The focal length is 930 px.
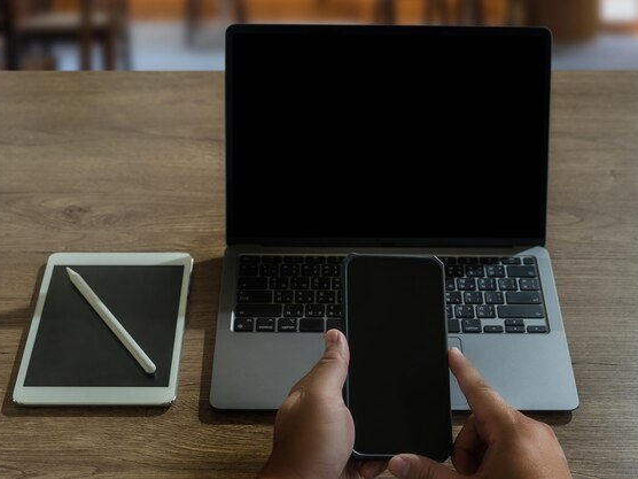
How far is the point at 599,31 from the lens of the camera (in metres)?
3.05

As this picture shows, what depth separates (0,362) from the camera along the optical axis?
0.90 meters

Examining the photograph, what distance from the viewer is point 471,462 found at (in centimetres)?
80

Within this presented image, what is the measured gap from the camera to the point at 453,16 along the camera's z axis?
307 centimetres

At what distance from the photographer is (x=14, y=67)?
271 cm

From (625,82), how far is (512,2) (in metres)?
1.89

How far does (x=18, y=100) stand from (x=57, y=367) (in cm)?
48

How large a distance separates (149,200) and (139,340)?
0.74ft

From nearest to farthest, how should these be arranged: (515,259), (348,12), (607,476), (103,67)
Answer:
(607,476) < (515,259) < (103,67) < (348,12)

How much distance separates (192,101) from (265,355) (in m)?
0.46

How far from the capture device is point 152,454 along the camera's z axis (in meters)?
0.82

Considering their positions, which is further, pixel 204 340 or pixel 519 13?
pixel 519 13

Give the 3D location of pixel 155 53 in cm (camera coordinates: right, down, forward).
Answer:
(-53, -60, 300)

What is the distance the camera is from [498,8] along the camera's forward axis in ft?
10.5

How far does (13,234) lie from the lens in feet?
3.42

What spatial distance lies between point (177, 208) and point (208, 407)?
29cm

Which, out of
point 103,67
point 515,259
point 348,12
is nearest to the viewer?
point 515,259

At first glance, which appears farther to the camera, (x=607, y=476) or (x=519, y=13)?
(x=519, y=13)

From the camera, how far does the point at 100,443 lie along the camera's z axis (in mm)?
831

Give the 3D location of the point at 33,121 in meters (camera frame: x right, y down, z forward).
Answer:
(-0.37, -0.15, 1.19)

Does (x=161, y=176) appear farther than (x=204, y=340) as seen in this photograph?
Yes

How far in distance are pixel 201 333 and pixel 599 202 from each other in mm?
488

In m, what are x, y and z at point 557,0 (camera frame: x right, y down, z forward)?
(0.78, -0.78, 3.01)
